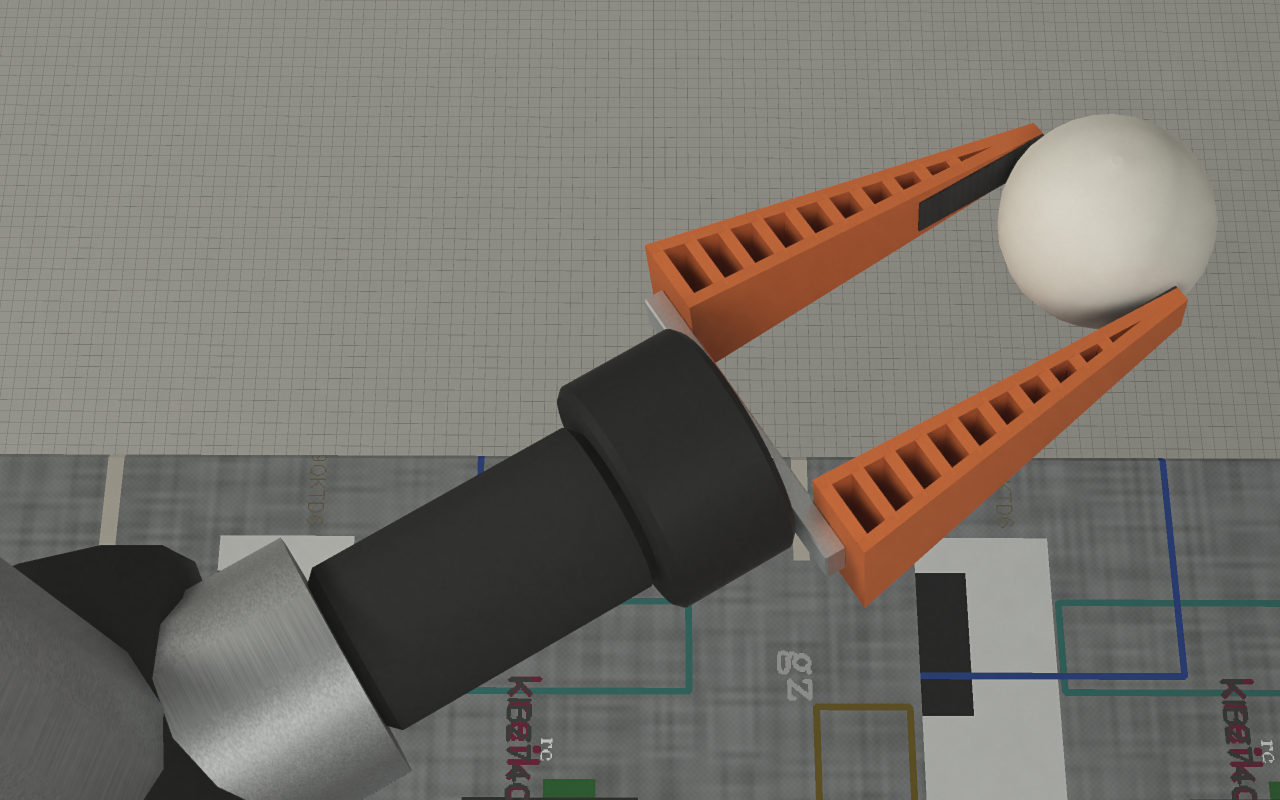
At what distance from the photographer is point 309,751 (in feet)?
1.537

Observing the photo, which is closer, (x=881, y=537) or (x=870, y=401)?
(x=881, y=537)

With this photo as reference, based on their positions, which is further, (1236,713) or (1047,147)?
(1236,713)

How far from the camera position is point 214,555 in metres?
0.782

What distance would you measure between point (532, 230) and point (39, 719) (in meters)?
1.137

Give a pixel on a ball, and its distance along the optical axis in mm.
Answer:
[1106,218], 510 mm

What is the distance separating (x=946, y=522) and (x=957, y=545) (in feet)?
0.922

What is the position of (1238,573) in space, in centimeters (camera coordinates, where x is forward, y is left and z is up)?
(78.0, -23.0, -6.7)

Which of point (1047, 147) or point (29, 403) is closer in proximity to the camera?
point (1047, 147)

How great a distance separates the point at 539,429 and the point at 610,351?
0.080m

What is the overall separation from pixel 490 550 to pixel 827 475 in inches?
3.28

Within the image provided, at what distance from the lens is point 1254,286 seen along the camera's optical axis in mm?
1514

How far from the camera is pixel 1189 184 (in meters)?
0.516

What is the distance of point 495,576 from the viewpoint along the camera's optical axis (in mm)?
484

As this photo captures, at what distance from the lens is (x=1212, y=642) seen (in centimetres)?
77.0

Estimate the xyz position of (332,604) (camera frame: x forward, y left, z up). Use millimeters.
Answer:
(482, 73, -49)

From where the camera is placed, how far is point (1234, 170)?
1551 millimetres

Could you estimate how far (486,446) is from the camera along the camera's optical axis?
1462 mm
